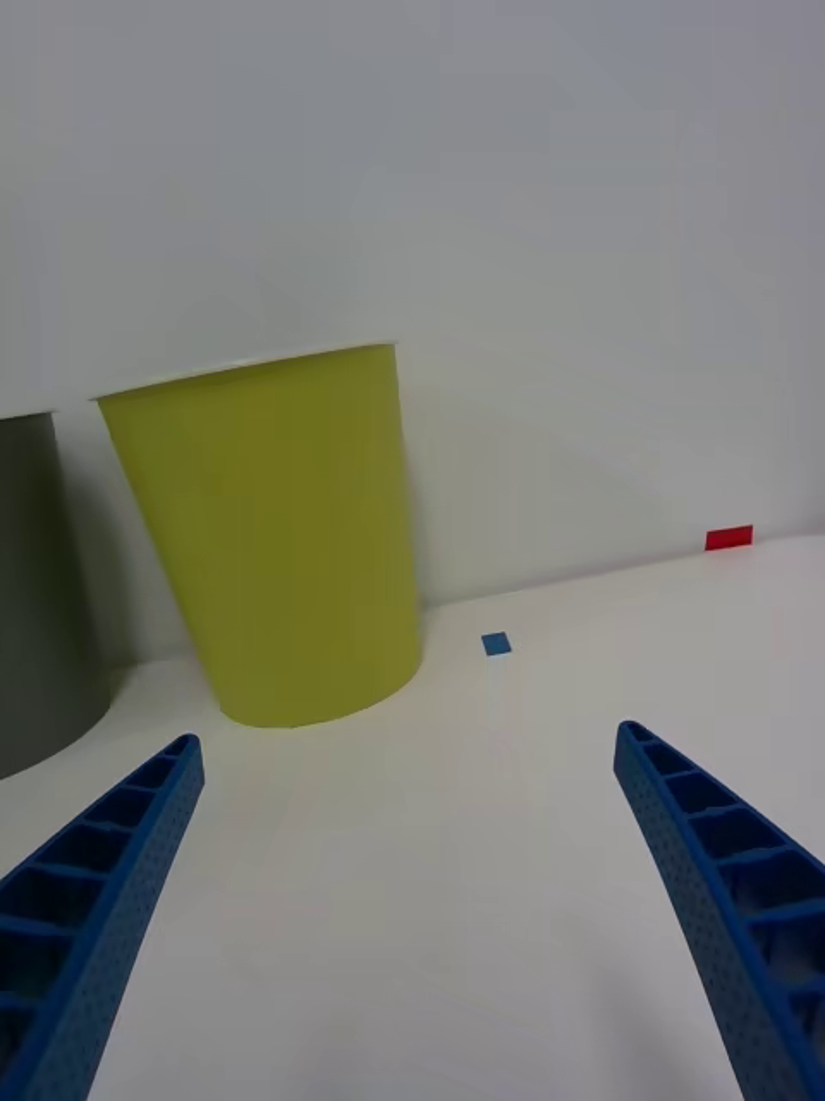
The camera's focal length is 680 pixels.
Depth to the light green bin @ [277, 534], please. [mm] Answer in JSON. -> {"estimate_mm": 407}
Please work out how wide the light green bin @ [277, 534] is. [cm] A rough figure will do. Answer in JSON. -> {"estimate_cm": 17}
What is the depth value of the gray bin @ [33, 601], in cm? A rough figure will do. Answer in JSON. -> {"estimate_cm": 45}
